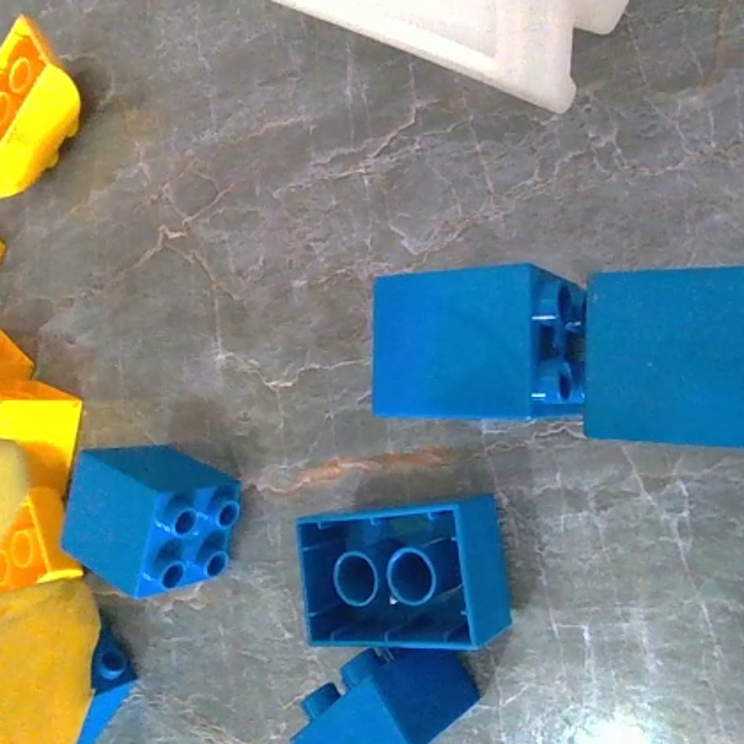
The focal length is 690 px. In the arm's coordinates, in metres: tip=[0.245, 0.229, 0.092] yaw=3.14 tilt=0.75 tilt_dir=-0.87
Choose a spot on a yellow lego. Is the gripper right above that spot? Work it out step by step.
Yellow lego: at (22, 112)
Where the gripper would land: (618, 535)
Gap right in the image ≈ -0.205 m
Gap up in the image ≈ 0.137 m
Image right, in the arm's axes = (cos(yaw), sin(yaw)) = (cos(3.14), sin(3.14)) = (-1.000, 0.002)
Image up, in the arm's axes = (-sin(yaw), cos(yaw)) = (-0.002, -1.000)
Move = gap right · image right + gap up · image up = -0.205 · (-1.000, 0.002) + 0.137 · (-0.002, -1.000) = (0.205, -0.137) m
Target = tip + move = (0.245, 0.229) + (0.205, -0.137) = (0.450, 0.092) m
Length of the move = √(0.205² + (-0.137)²) = 0.247 m
Lined up (within 0.02 m)? 0.247 ≥ 0.02, so no
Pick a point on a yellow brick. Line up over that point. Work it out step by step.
Yellow brick: at (31, 413)
Where the gripper would land: (618, 535)
Gap right in the image ≈ -0.201 m
Gap up in the image ≈ 0.029 m
Image right, in the arm's axes = (cos(yaw), sin(yaw)) = (cos(3.14), sin(3.14)) = (-1.000, 0.002)
Image up, in the arm's axes = (-sin(yaw), cos(yaw)) = (-0.002, -1.000)
Move = gap right · image right + gap up · image up = -0.201 · (-1.000, 0.002) + 0.029 · (-0.002, -1.000) = (0.201, -0.029) m
Target = tip + move = (0.245, 0.229) + (0.201, -0.029) = (0.446, 0.200) m
Length of the move = √(0.201² + (-0.029)²) = 0.203 m
Already lined up (within 0.02 m)? 0.203 ≥ 0.02, so no
